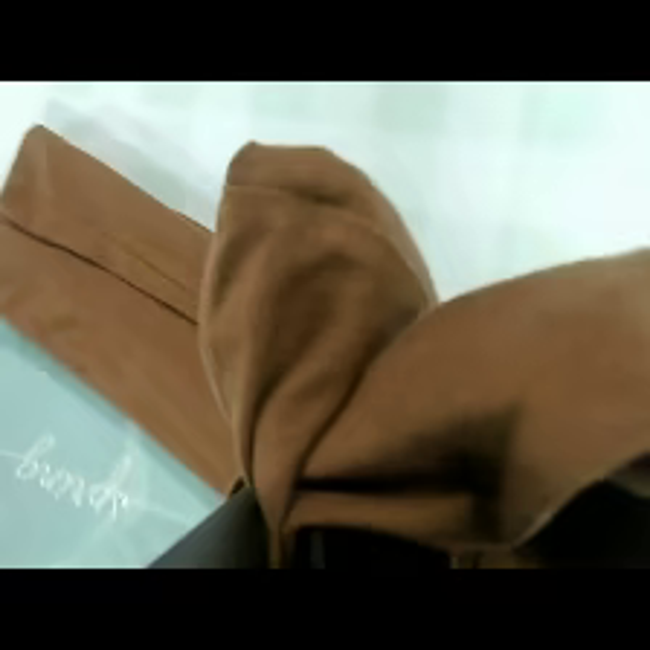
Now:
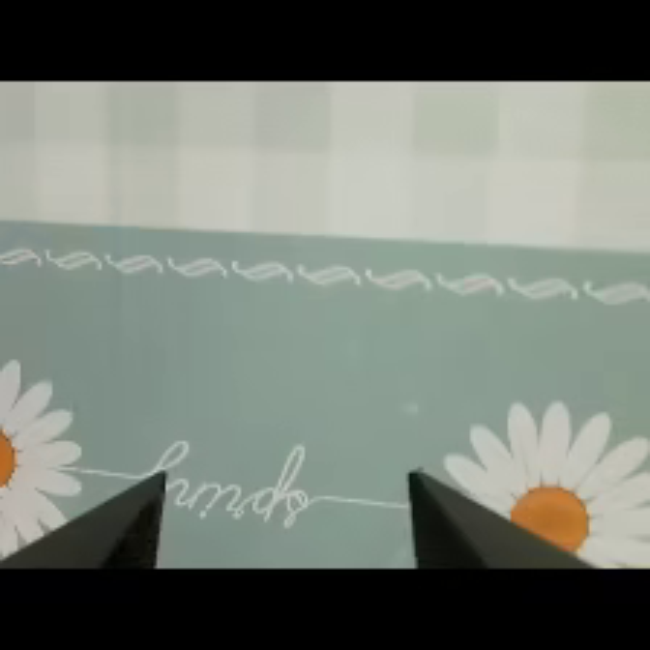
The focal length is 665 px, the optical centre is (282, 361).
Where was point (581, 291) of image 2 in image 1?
out of view
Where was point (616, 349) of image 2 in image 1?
out of view
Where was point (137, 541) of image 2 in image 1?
on the gripper
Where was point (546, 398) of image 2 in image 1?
out of view
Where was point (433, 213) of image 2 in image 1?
out of view
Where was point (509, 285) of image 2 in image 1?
out of view
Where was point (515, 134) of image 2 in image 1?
out of view
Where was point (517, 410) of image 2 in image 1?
out of view
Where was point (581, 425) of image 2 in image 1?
out of view
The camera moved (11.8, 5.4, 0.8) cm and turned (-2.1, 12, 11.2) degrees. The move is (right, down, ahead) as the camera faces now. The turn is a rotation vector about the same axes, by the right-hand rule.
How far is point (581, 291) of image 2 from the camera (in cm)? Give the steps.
Same point in image 1: out of view, so can't triangulate
Depth by eye ≈ 32.6 cm
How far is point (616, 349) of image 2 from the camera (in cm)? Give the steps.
Same point in image 1: out of view, so can't triangulate
Depth by eye ≈ 32.8 cm
